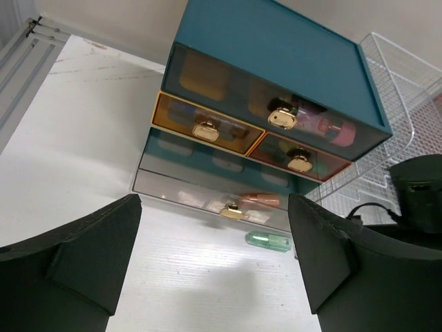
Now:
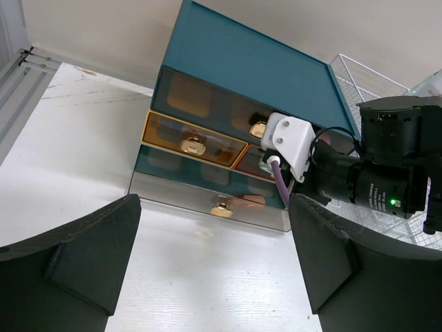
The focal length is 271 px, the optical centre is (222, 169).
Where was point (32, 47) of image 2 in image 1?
[40, 17]
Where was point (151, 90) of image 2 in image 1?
[163, 67]
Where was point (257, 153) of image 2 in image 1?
[275, 141]
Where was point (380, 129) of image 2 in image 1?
moved
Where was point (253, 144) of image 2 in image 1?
[271, 131]
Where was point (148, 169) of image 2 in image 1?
[157, 152]
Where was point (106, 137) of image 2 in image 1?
[115, 117]
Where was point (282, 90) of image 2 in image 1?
[306, 72]
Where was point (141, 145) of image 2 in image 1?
[151, 128]
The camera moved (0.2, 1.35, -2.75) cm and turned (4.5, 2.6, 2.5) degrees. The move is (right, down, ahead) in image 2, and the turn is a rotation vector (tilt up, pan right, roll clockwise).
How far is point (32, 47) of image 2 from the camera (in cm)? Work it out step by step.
Match in image 1: (40, 17)
Lens distortion: small
Without the rotation = (40, 17) rotated by (-4.5, -2.6, -2.5) degrees = (23, 48)
Disparity in x = 23 - 32 = -9 px, too small to triangulate
Depth by eye ≈ 59.2 cm
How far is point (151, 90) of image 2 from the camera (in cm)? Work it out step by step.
Match in image 1: (163, 67)
Lens distortion: small
Without the rotation = (163, 67) rotated by (-4.5, -2.6, -2.5) degrees = (148, 93)
Disparity in x = 148 - 151 = -3 px, too small to triangulate
Depth by eye ≈ 65.0 cm
